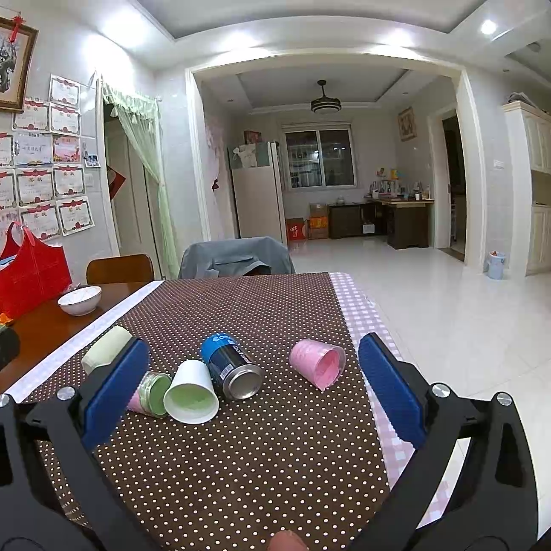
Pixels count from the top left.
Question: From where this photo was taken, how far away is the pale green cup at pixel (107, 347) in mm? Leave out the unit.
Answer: 412

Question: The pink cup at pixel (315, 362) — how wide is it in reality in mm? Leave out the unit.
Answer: 62

